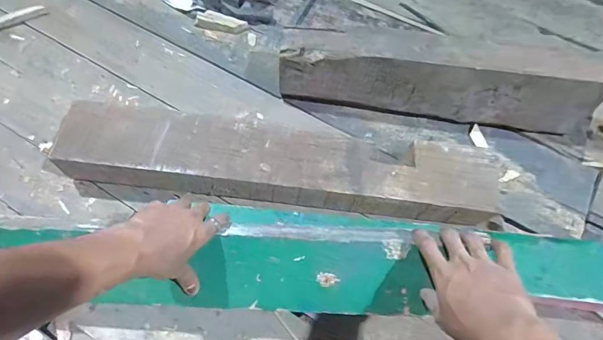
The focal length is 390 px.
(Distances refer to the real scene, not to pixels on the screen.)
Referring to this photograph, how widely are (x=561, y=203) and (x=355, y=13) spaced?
1.954 feet

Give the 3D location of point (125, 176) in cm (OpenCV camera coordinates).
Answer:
(-29.0, 1.0, 62.5)

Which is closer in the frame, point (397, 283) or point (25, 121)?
point (397, 283)

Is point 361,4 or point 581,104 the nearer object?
point 581,104

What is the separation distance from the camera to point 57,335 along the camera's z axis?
1.820ft

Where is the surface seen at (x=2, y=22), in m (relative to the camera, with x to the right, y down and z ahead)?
(-0.662, -0.327, 0.824)

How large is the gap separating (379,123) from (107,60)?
1.911 feet

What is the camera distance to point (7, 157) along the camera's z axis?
2.198ft

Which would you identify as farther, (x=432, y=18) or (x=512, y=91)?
(x=432, y=18)

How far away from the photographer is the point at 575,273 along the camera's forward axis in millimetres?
606

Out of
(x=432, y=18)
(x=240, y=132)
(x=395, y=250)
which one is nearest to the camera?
(x=395, y=250)

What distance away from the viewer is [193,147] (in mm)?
607

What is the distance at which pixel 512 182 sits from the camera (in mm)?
743

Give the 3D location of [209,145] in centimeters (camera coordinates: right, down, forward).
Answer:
(-14.6, -3.9, 61.1)

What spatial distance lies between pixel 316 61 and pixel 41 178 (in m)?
0.519

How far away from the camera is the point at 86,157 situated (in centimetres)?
57.4

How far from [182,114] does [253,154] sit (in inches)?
5.46

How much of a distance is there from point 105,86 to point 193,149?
0.315 meters

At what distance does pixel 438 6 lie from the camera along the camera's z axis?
38.17 inches

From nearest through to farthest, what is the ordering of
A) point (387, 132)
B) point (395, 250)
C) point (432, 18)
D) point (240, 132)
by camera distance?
point (395, 250)
point (240, 132)
point (387, 132)
point (432, 18)

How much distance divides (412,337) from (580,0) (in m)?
0.968

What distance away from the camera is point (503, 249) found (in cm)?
46.6

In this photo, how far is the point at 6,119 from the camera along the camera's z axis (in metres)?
0.703
